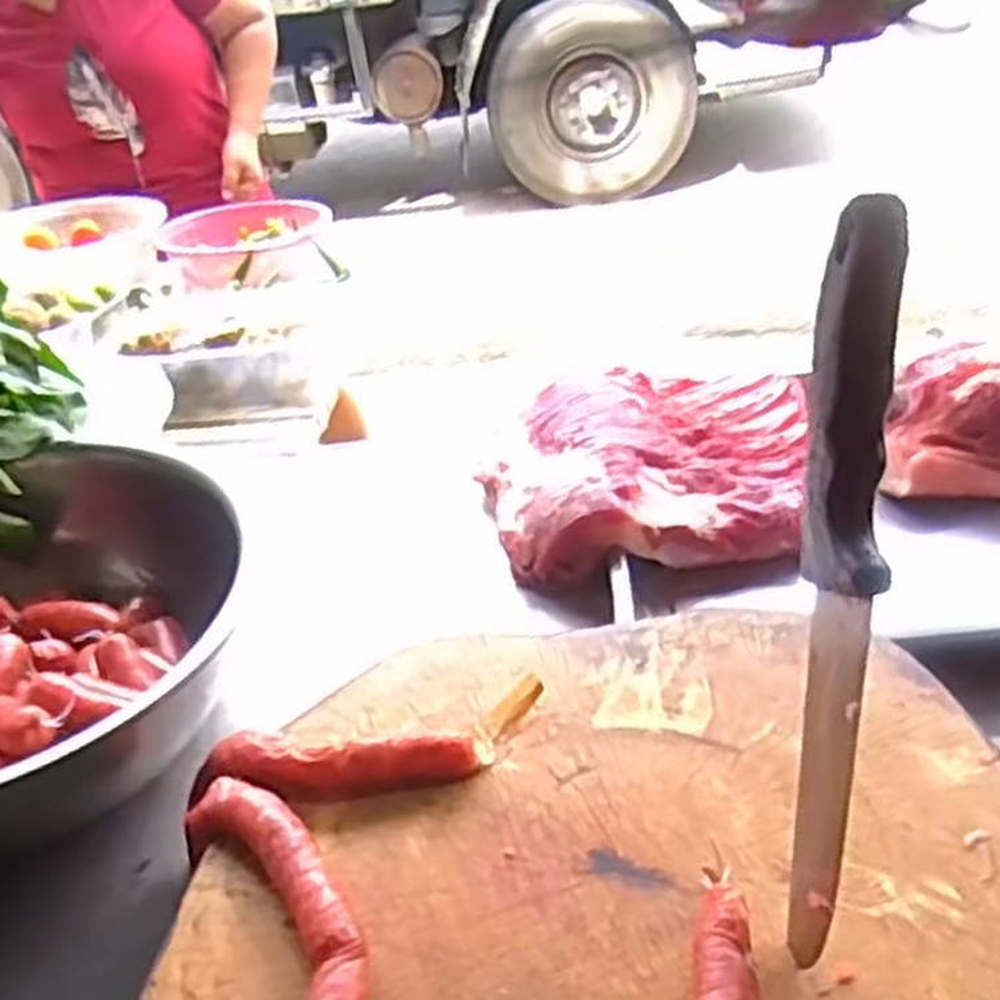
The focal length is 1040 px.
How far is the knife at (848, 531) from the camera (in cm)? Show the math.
Opposite edges: (868, 191), (819, 959)
Real size across the line of sight ≈ 28.3 cm
Size in pixels = √((868 − 819)² + (959 − 191)²) = 770 px
Distance = focal length × real size / size in pixels = 1040 × 28.3 / 770 = 38.2 cm
